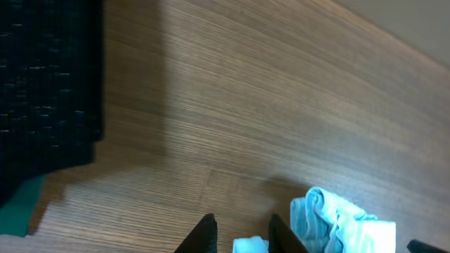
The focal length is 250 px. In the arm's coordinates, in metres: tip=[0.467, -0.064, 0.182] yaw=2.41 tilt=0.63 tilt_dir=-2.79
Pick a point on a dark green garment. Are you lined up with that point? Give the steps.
Dark green garment: pixel (17, 209)
Spot straight below the gripper: (186, 183)
Offset right in the image ≈ -0.145 m
Offset up in the image ≈ -0.018 m
Image right, in the arm's axes = (cos(yaw), sin(yaw)) = (cos(2.41), sin(2.41)) = (-0.744, 0.668)
Image up, in the arm's axes = (-sin(yaw), cos(yaw)) = (-0.668, -0.744)
Move = offset right × image right + offset up × image up = -0.145 × (-0.744, 0.668) + (-0.018) × (-0.668, -0.744) = (0.120, -0.083) m
New position = tip + move = (0.467, -0.064) + (0.120, -0.083) = (0.587, -0.147) m
Length of the move = √(0.120² + (-0.083)²) = 0.146 m
Lined up (within 0.02 m)? 0.146 ≥ 0.02, so no
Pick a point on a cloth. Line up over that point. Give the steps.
Cloth: pixel (347, 239)
Spot straight below the gripper: (186, 183)
Offset right in the image ≈ 0.177 m
Offset up in the image ≈ -0.063 m
Image right, in the arm's axes = (cos(yaw), sin(yaw)) = (cos(2.41), sin(2.41)) = (-0.744, 0.668)
Image up, in the arm's axes = (-sin(yaw), cos(yaw)) = (-0.668, -0.744)
Move = offset right × image right + offset up × image up = 0.177 × (-0.744, 0.668) + (-0.063) × (-0.668, -0.744) = (-0.090, 0.165) m
New position = tip + move = (0.467, -0.064) + (-0.090, 0.165) = (0.377, 0.101) m
Length of the move = √((-0.090)² + 0.165²) = 0.188 m
Lined up before moving (within 0.02 m)? 0.188 ≥ 0.02, so no
